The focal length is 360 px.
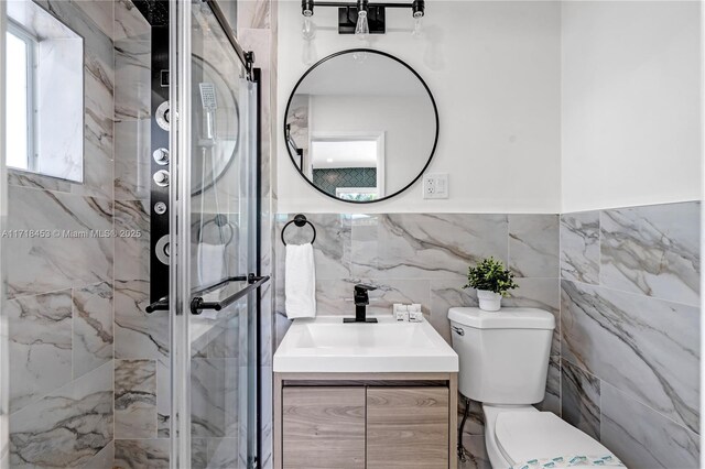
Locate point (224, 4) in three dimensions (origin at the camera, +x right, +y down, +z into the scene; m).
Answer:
(-0.42, -0.75, 1.19)

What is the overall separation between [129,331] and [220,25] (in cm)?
95

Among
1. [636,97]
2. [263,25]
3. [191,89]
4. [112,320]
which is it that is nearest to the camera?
[191,89]

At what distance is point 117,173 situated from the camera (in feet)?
3.28

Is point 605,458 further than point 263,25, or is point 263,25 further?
point 263,25

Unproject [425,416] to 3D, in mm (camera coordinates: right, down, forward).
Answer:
(241, 601, 1200)

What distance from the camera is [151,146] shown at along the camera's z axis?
3.05ft

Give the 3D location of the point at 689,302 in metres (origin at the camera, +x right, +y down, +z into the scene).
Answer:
(0.96, 0.19, 1.04)

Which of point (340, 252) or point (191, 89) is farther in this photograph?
point (340, 252)

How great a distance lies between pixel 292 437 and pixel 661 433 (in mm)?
1157

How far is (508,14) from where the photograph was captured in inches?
67.4

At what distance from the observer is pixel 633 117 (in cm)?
127

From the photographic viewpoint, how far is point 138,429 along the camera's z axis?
3.54ft

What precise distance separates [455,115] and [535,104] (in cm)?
38

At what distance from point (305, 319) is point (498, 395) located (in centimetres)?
87

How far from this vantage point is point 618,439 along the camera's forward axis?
130 centimetres

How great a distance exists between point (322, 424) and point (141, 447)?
1.78ft

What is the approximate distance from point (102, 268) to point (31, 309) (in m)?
0.28

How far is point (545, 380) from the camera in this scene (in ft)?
5.08

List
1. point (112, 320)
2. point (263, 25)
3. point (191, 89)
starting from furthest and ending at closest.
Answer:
1. point (263, 25)
2. point (112, 320)
3. point (191, 89)

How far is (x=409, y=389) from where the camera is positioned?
1.21 m

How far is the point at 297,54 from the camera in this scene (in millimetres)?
1690
